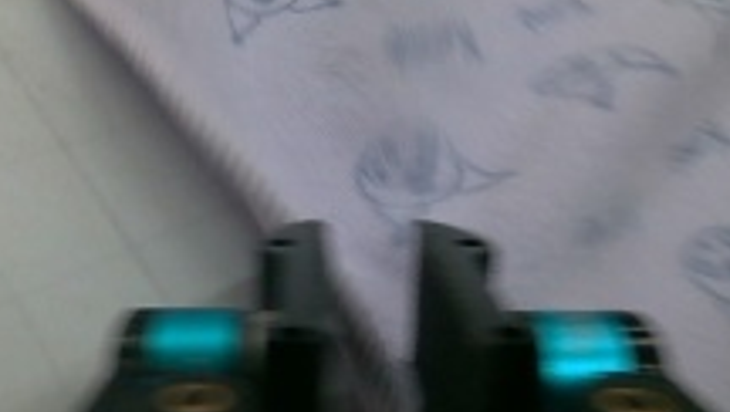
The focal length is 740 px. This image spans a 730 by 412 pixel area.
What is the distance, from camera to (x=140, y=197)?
0.12 meters

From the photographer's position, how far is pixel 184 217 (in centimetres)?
12.5

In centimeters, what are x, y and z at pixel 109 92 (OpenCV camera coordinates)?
(-4.8, -2.1, 13.5)

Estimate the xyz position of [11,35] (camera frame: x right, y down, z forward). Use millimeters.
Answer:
(-69, -33, 138)

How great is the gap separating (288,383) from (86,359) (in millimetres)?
45

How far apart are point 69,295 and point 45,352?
0.034 feet

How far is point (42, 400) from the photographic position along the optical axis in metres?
0.10

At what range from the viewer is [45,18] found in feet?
0.47

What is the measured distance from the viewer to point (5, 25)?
139 millimetres

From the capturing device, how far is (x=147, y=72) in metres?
0.13

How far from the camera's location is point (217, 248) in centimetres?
12.3

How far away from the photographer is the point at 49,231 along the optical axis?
11.5 cm

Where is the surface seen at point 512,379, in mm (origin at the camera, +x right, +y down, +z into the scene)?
(15, 18, 78)

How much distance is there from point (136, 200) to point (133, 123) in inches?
0.65

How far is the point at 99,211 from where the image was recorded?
12.0 centimetres
